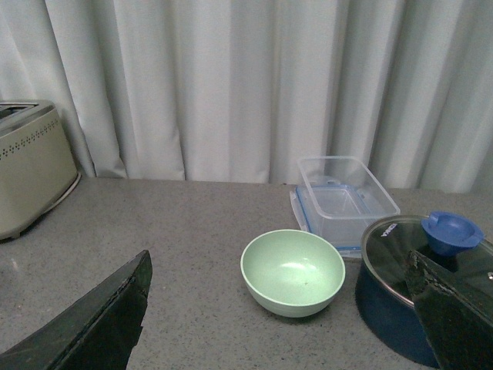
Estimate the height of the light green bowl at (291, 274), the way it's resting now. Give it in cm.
Around 5.6 cm

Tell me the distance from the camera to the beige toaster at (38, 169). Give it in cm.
Around 55.2 cm

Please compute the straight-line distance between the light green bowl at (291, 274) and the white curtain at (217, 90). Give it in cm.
Around 36.0 cm

